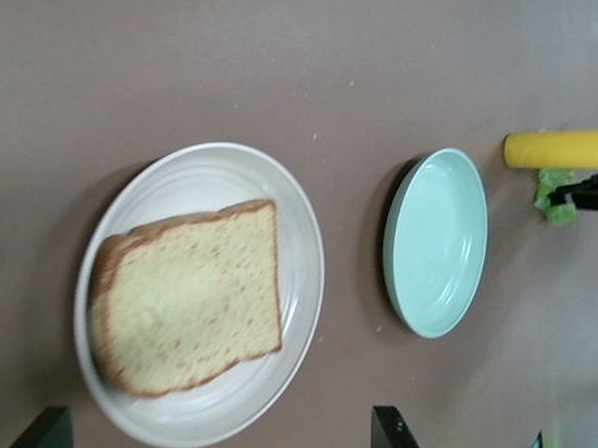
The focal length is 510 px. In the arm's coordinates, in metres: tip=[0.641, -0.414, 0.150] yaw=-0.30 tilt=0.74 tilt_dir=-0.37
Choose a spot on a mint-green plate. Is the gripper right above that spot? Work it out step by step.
Mint-green plate: pixel (437, 241)
Where the gripper would land: (43, 311)
Offset right in the image ≈ 0.422 m
Offset up in the image ≈ -0.012 m (measured in the arm's xy plane; from this camera angle, the point appears above the landing spot)
Image right, in the arm's axes = (cos(yaw), sin(yaw)) = (cos(-0.30), sin(-0.30)) = (0.955, -0.296)
Image up, in the arm's axes = (-sin(yaw), cos(yaw)) = (0.296, 0.955)
Move = offset right × image right + offset up × image up = 0.422 × (0.955, -0.296) + (-0.012) × (0.296, 0.955) = (0.399, -0.136) m
New position = tip + move = (0.641, -0.414) + (0.399, -0.136) = (1.040, -0.550) m
Distance to move = √(0.399² + (-0.136)²) = 0.422 m
Lined up (within 0.02 m)? 0.422 ≥ 0.02, so no
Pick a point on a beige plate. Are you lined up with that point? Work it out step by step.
Beige plate: pixel (213, 422)
Where the gripper would land: (43, 311)
Offset right in the image ≈ 0.103 m
Offset up in the image ≈ -0.100 m
Image right, in the arm's axes = (cos(yaw), sin(yaw)) = (cos(-0.30), sin(-0.30)) = (0.955, -0.296)
Image up, in the arm's axes = (-sin(yaw), cos(yaw)) = (0.296, 0.955)
Move = offset right × image right + offset up × image up = 0.103 × (0.955, -0.296) + (-0.100) × (0.296, 0.955) = (0.069, -0.126) m
New position = tip + move = (0.641, -0.414) + (0.069, -0.126) = (0.710, -0.540) m
Distance to move = √(0.069² + (-0.126)²) = 0.144 m
Lined up (within 0.02 m)? 0.144 ≥ 0.02, so no
